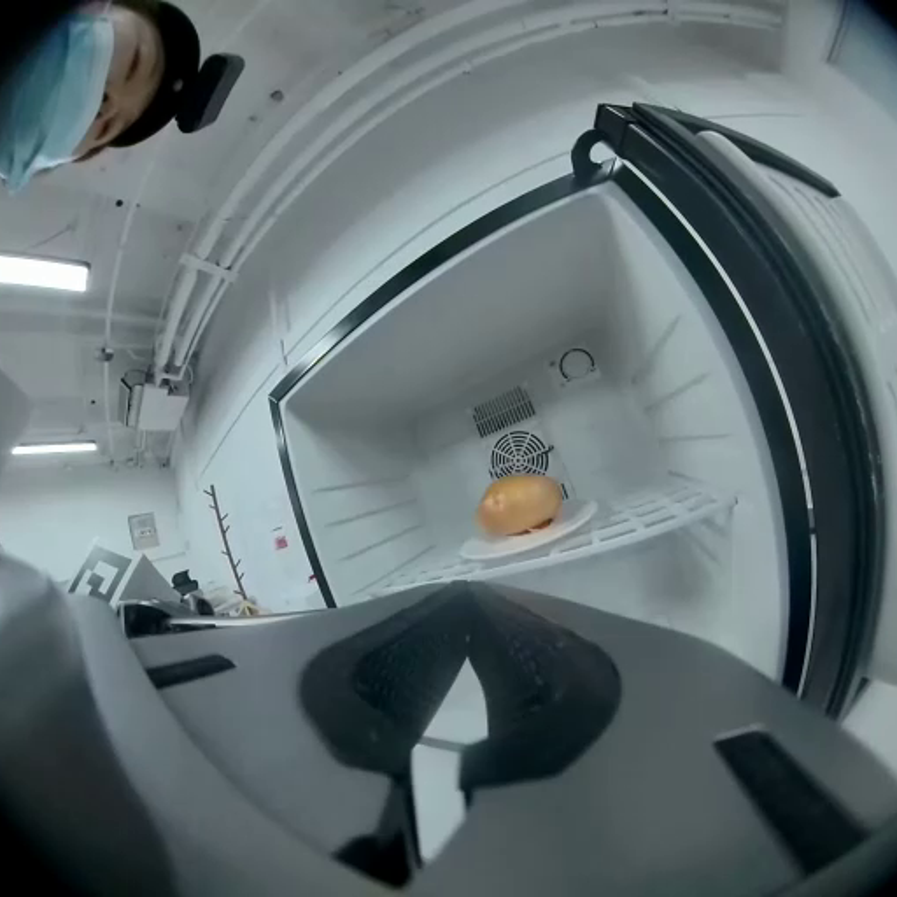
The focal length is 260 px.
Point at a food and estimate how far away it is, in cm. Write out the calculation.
Location: (522, 503)
Opposite edges: (480, 505), (559, 505)
Apparent size = 559 − 480 = 79 px
True size ≈ 7.8 cm
Depth = focal length × true size ÷ apparent size = 260 × 7.8 ÷ 79 = 25.7 cm
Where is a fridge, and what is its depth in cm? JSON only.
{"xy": [678, 331], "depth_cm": 14.2}
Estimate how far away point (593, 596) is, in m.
0.327
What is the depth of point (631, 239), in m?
0.135
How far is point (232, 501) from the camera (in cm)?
143.8
